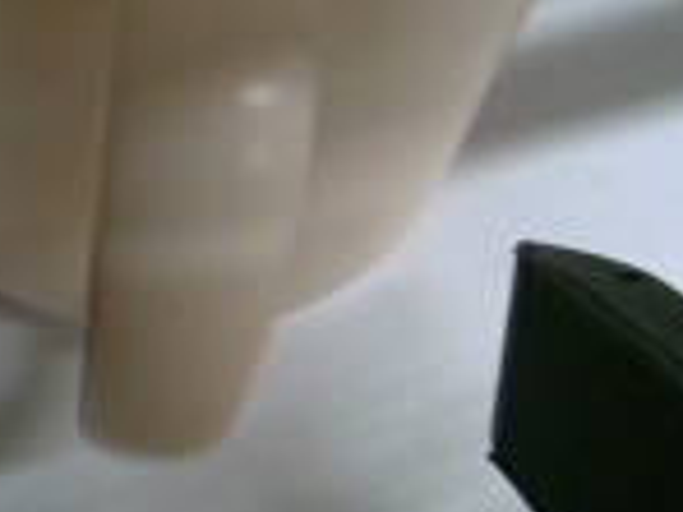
Q1. Depth reading at the spot at pixel <2, 251>?
A: 0.114 m B: 0.189 m
A1. A

Q2. Range to the spot at pixel <209, 66>?
A: 0.122 m B: 0.035 m C: 0.065 m
A2. C

Q3. closer one? the spot at pixel <274, 246> / the spot at pixel <546, 186>
A: the spot at pixel <274, 246> B: the spot at pixel <546, 186>
A3. A

Q4. How far back from the lens is the spot at pixel <634, 39>?
A: 0.110 m B: 0.068 m C: 0.291 m D: 0.179 m
A4. D

Q5. So how far is the spot at pixel <274, 246> from the spot at pixel <546, 186>?
A: 0.140 m B: 0.093 m
A5. B

Q6. distance from camera to the spot at pixel <145, 219>?
A: 0.069 m B: 0.046 m C: 0.030 m D: 0.105 m
A6. A

